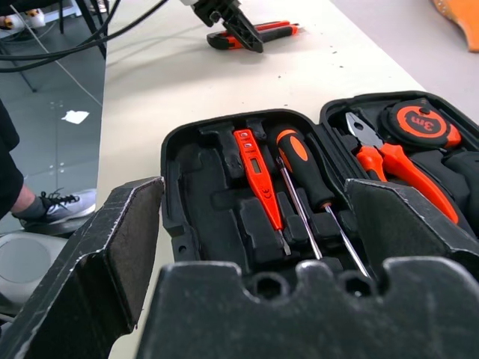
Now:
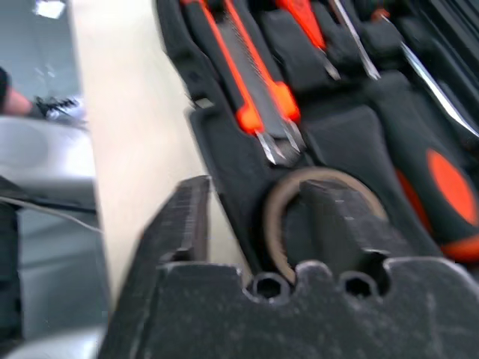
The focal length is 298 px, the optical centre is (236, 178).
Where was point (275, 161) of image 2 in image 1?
hidden
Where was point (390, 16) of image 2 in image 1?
[332, 208]
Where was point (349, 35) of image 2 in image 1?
[301, 220]
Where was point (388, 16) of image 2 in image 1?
[330, 208]
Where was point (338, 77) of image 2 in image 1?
[289, 253]
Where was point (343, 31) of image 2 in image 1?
[296, 216]
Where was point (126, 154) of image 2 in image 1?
hidden
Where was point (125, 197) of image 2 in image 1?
hidden
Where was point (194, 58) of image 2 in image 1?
[184, 230]
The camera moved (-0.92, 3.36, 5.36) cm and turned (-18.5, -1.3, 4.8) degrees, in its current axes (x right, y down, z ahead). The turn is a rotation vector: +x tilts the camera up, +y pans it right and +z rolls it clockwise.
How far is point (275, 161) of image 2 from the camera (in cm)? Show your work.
Match in image 1: hidden, so can't triangulate
Depth by eye ≈ 13.7 cm
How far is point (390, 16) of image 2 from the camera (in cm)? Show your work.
Match in image 1: (332, 208)
Lens distortion: small
Corrected for the turn = (332, 208) rotated by (18.5, 1.3, -4.8) degrees = (340, 102)
Parallax in y = 102 - 16 = 86 px
Pixels from centre = 102 - 178 = -76 px
Depth = (focal length × move down - pixels from centre × move ahead) / parallax = (298 × 3.36 - (-76) × 5.36) / 86 = (1001.28 - (-407.36)) / 86 = 1408.64 / 86 = 16.4 cm
